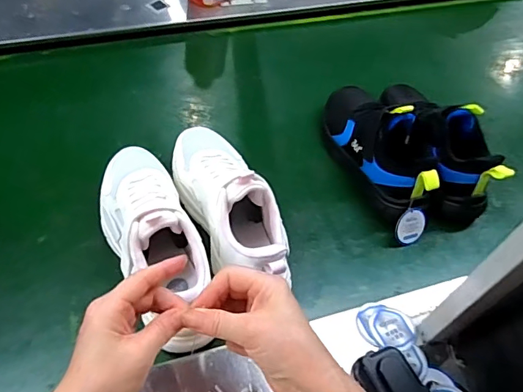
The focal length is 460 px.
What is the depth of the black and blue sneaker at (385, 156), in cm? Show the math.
Edges: (388, 102), (388, 223)
True span across the line of sight ≈ 16.9 cm
Span in pixels = 223 - 102 = 121 px
Depth = focal length × true span / span in pixels = 460 × 16.9 / 121 = 64.2 cm
